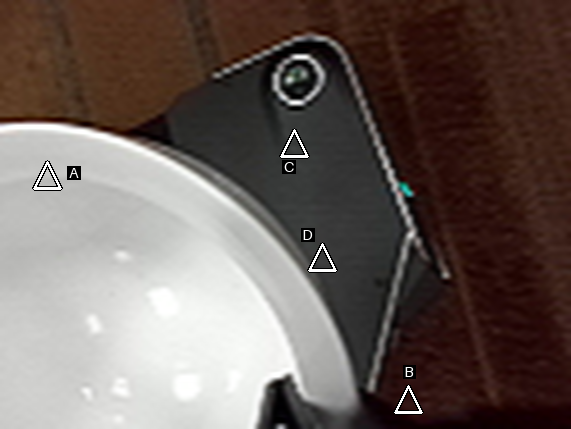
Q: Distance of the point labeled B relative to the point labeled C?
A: About 0.500 metres
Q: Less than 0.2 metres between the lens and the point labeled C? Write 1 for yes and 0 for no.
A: 0
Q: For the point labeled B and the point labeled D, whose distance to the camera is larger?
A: The point labeled B
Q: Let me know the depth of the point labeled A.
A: About 0.134 metres
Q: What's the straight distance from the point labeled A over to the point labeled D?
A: About 0.355 metres
